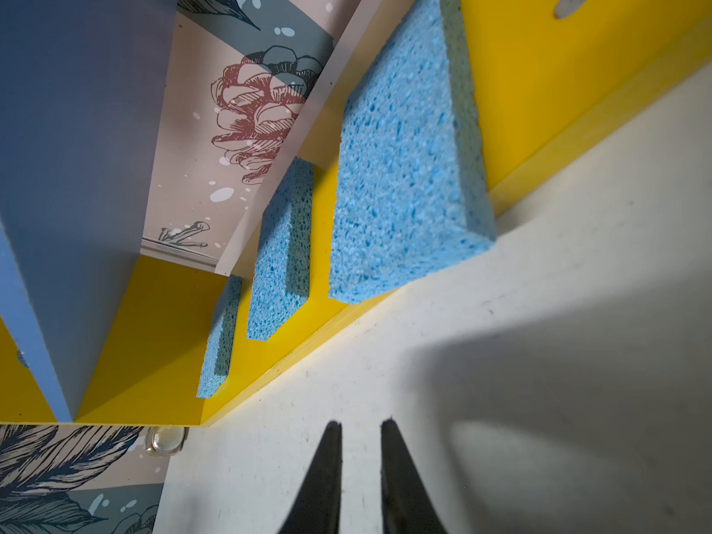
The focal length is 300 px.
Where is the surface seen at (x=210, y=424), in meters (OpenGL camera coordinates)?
(-0.175, -0.178, -0.368)

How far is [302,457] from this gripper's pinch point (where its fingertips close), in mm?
96

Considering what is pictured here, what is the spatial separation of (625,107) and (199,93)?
510mm

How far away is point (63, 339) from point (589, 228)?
0.267m

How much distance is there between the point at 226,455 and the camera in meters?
0.289

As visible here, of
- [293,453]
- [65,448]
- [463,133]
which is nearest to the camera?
[463,133]

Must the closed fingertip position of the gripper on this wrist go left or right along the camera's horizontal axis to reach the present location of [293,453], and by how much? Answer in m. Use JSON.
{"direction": "left", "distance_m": 0.038}

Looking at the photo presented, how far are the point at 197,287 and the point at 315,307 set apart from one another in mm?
336

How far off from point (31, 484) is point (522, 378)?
0.830 meters

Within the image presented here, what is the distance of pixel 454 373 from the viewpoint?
10.1 cm

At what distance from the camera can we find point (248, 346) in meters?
0.280

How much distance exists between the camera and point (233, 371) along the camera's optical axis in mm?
301

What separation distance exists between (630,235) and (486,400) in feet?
0.180

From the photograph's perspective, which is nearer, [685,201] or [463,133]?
[685,201]

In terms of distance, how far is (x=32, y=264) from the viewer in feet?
0.383

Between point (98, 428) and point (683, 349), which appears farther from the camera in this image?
point (98, 428)

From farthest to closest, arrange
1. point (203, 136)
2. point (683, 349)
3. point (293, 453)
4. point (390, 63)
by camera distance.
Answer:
point (203, 136) > point (293, 453) > point (390, 63) > point (683, 349)

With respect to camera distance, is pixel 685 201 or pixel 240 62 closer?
pixel 685 201

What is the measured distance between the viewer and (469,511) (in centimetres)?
8.6

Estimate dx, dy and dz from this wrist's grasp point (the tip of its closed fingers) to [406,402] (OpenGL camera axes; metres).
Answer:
(0.019, 0.000, -0.021)

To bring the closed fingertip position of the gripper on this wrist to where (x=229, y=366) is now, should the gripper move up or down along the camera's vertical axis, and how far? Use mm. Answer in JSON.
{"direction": "down", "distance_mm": 48}

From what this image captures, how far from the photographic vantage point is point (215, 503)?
285mm

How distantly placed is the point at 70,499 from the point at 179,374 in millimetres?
431

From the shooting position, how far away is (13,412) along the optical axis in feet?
0.961

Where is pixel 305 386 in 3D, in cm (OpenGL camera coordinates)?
(-3.1, -7.0, -19.0)

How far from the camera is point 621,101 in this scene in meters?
0.071

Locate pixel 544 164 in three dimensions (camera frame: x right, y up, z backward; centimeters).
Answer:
(5.5, 2.8, -8.5)
